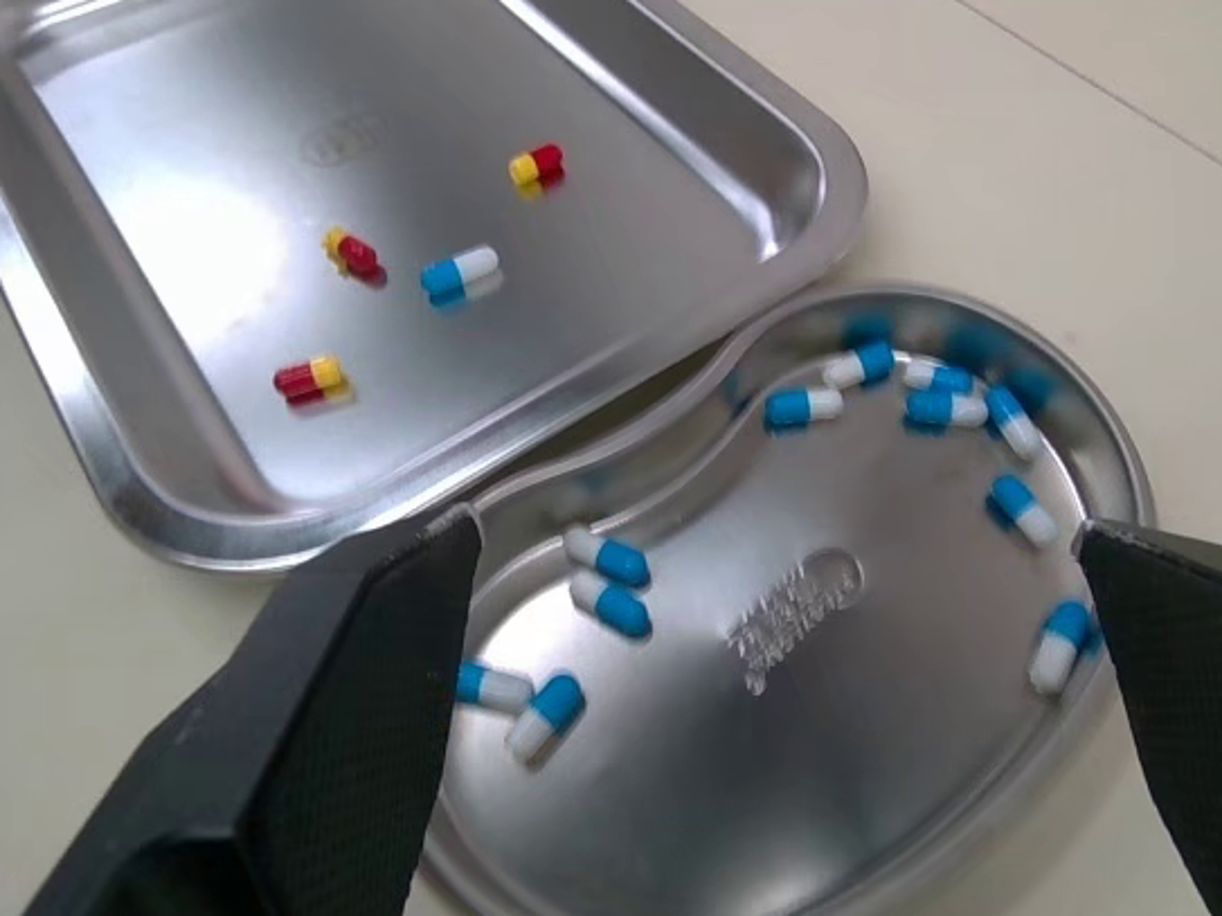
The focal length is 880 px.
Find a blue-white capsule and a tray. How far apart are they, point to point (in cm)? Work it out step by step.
Blue-white capsule: pixel (1013, 496), depth: about 21.2 cm
Tray: pixel (719, 822), depth: about 17.8 cm
Offset in the image plane: about 9.7 cm
Depth offset = 21.2 - 17.8 = 3.4 cm
Total distance = sqrt(offset in the image plane^2 + depth offset^2) = sqrt(9.7^2 + 3.4^2) = 10.3 cm
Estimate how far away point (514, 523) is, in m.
0.199
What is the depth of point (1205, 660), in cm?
7.8
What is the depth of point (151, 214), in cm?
27.0
